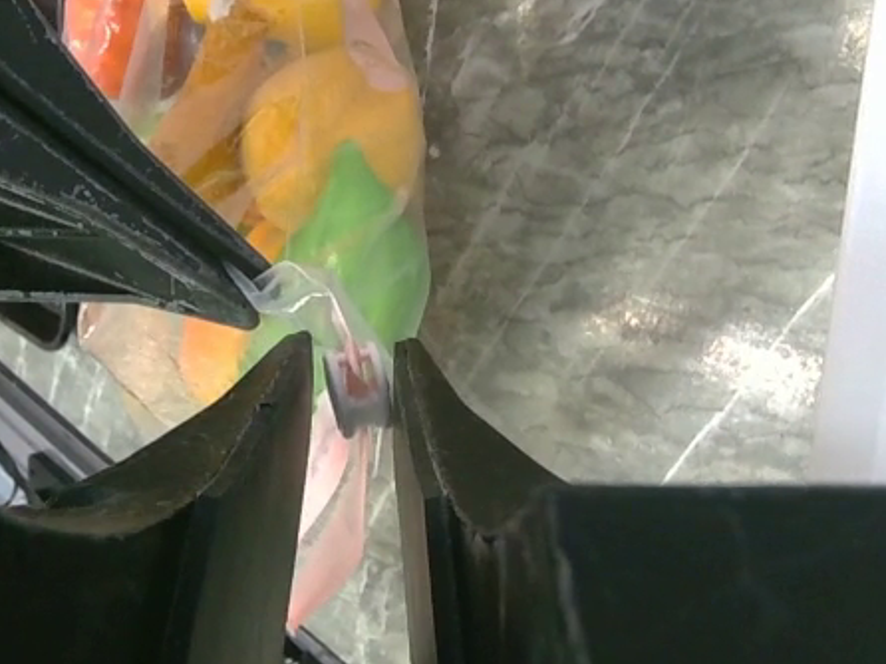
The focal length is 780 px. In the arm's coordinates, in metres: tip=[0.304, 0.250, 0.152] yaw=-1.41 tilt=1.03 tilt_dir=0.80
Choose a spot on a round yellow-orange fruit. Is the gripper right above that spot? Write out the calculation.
Round yellow-orange fruit: pixel (318, 102)
Spot straight below the gripper: (674, 279)
Error right in the picture ≈ -0.067 m
Error up in the picture ≈ 0.053 m
Picture right, in the arm's axes = (cos(yaw), sin(yaw)) = (cos(-1.41), sin(-1.41)) = (0.160, -0.987)
Picture up, in the arm's axes = (-sin(yaw), cos(yaw)) = (0.987, 0.160)
Move = error right × picture right + error up × picture up = -0.067 × (0.160, -0.987) + 0.053 × (0.987, 0.160) = (0.042, 0.075) m
Goal = tip + move = (0.304, 0.250) + (0.042, 0.075) = (0.346, 0.325) m
Distance to move = √(0.042² + 0.075²) = 0.086 m
Lined up (within 0.02 m)? 0.086 ≥ 0.02, so no
